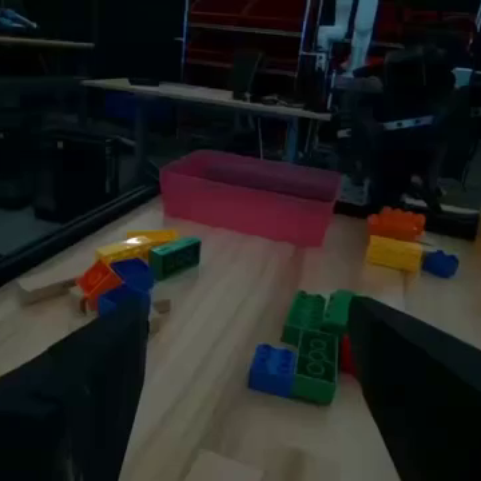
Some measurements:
(1) How much space is there between your fingertips and the blue studded plastic brick @ (x=273, y=366)?
Solution: 0.235 m
